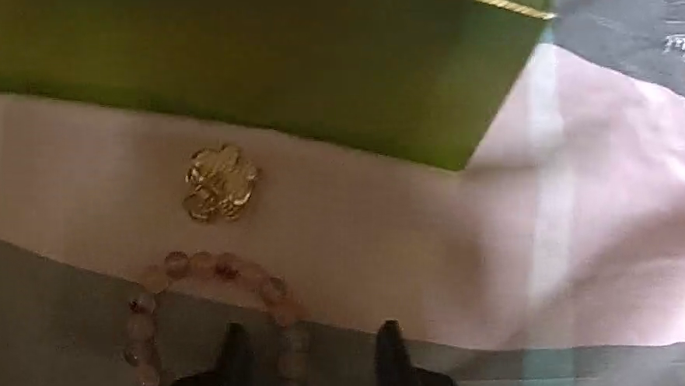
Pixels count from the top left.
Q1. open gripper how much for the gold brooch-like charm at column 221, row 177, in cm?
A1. About 2.1cm

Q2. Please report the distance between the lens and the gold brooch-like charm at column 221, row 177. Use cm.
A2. About 14.2cm

